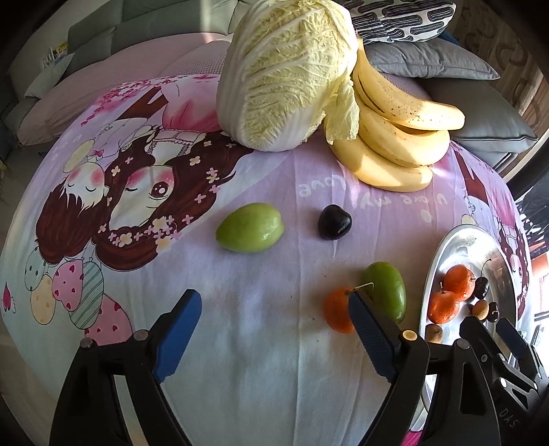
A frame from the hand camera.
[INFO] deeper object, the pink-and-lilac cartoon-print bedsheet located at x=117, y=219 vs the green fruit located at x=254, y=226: The pink-and-lilac cartoon-print bedsheet
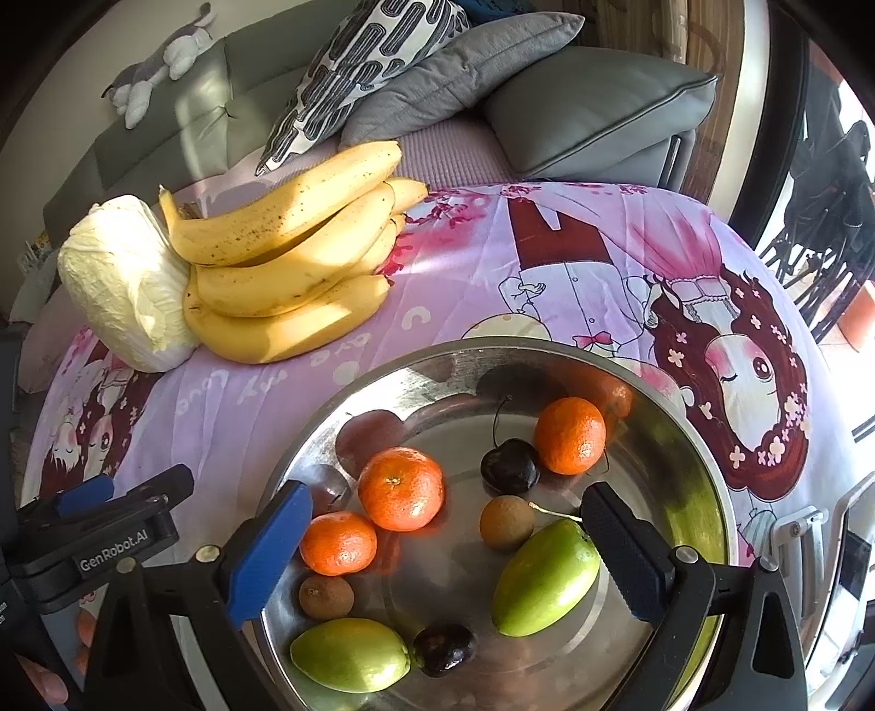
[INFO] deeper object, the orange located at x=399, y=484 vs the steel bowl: The steel bowl
